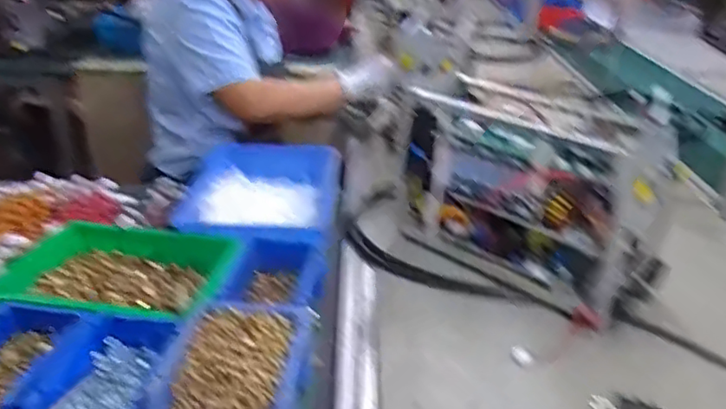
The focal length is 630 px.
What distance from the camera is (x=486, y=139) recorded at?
870 millimetres

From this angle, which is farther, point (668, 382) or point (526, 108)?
point (526, 108)

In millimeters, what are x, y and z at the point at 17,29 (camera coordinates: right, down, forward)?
(-1113, -563, 2025)

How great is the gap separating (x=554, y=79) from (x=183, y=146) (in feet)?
3.698

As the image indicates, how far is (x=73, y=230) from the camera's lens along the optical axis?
2.636 ft

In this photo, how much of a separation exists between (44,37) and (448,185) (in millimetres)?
1742

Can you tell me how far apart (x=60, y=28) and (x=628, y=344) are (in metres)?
2.072

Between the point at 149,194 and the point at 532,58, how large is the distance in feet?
4.482

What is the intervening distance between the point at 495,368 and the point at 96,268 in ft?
1.688

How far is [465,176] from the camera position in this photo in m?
0.897

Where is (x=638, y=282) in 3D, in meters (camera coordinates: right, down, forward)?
(0.366, 0.103, 0.832)

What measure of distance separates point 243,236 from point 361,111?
650 millimetres

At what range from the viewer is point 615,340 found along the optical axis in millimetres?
756

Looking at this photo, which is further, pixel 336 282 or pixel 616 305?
pixel 336 282

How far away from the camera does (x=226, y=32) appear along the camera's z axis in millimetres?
1187

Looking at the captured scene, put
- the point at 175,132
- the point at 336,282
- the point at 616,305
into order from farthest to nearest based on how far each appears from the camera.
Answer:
1. the point at 175,132
2. the point at 336,282
3. the point at 616,305

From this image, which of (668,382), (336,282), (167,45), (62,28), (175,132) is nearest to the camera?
(668,382)

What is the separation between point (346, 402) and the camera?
0.682 m

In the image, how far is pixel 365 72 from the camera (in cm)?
129.3

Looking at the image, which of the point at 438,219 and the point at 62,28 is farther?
the point at 62,28

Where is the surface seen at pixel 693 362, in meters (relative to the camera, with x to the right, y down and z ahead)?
(0.370, 0.177, 0.704)

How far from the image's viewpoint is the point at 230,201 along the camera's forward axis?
1016 millimetres

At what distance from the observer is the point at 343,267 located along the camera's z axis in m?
0.912
